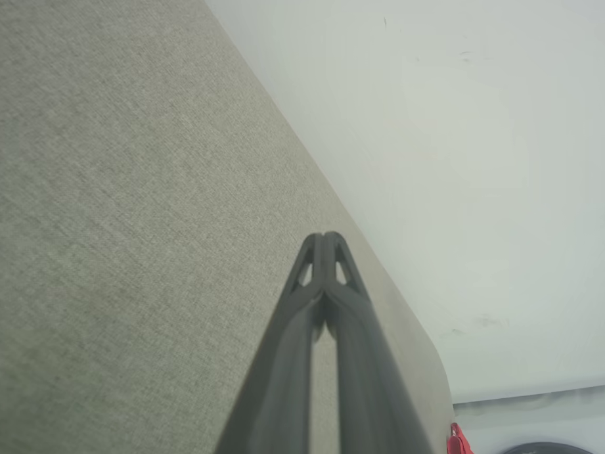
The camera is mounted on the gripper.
**farther from camera: the spot at pixel (229, 186) than the white appliance near (578, 426)?
(a) No (b) Yes**
a

**What's the 3D distance the white appliance near (578, 426) to the spot at pixel (604, 377)?
(a) 20.0 cm (b) 29.6 cm (c) 43.8 cm (d) 13.5 cm**
a

**Which is farther out, the spot at pixel (604, 377) or the spot at pixel (515, 184)?
(a) the spot at pixel (604, 377) (b) the spot at pixel (515, 184)**
a

**How far from the camera would you say the spot at pixel (175, 402) is?
(a) 29.8 cm (b) 17.5 cm (c) 10.3 cm**
b

**Is the spot at pixel (92, 11) at less than 50 cm from the camera?
(a) Yes (b) No**
a

